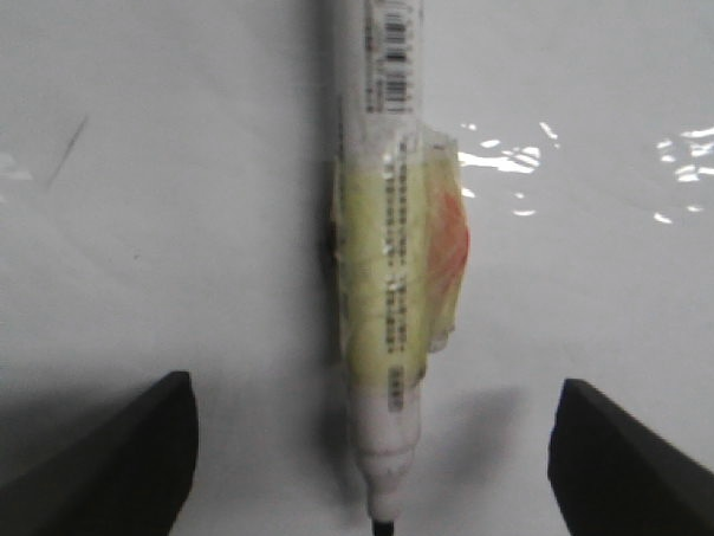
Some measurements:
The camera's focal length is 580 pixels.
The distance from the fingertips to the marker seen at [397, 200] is 4.5 centimetres.
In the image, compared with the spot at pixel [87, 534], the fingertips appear higher.
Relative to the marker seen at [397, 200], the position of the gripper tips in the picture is lower.
